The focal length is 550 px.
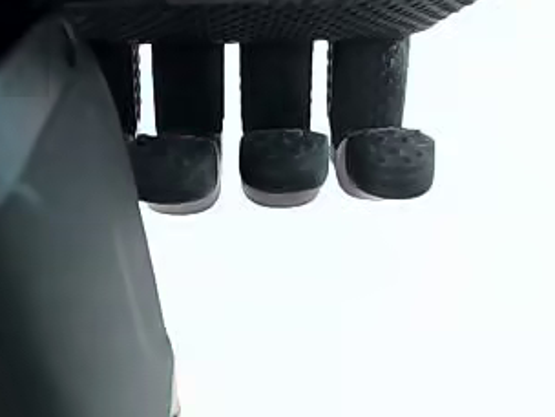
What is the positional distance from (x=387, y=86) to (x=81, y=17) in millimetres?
75

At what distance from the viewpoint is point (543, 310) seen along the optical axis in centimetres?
42.6

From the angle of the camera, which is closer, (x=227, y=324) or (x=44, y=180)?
(x=44, y=180)

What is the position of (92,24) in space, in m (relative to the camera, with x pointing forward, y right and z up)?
(0.066, -0.022, 0.022)

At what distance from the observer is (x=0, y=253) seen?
0.156 feet

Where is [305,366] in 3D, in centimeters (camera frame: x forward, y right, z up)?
(42.8, 2.1, -11.9)

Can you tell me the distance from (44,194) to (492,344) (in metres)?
0.423

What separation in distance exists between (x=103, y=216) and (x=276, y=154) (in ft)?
0.223

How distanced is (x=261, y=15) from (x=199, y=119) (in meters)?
0.054

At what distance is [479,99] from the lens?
47.7 cm

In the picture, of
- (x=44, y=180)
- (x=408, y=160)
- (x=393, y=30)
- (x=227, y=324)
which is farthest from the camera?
(x=227, y=324)

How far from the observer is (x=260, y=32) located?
0.082m

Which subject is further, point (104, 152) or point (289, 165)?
point (289, 165)

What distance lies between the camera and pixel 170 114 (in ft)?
0.402

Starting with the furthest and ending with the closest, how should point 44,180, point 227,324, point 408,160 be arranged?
point 227,324
point 408,160
point 44,180

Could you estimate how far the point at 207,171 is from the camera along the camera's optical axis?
0.397 feet

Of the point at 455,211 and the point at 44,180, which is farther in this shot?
the point at 455,211

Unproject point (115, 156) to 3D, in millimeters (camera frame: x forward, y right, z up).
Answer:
(67, -20, 6)

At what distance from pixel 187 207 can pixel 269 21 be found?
54 mm

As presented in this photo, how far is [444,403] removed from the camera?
0.415 meters

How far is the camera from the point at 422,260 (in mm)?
444

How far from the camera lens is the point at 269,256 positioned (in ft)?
1.477

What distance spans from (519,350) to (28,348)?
1.398 ft
